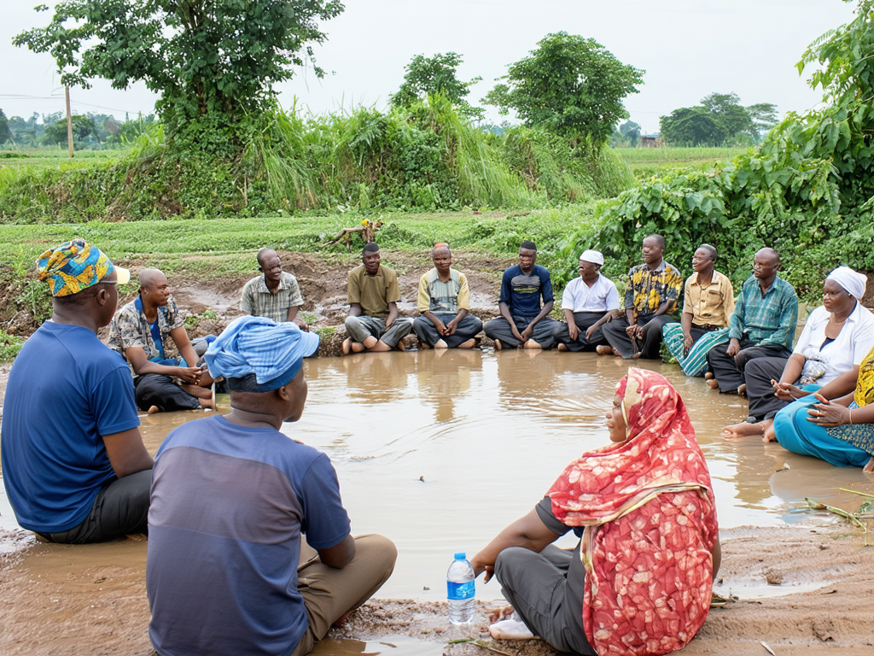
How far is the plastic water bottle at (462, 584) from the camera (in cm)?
332.4
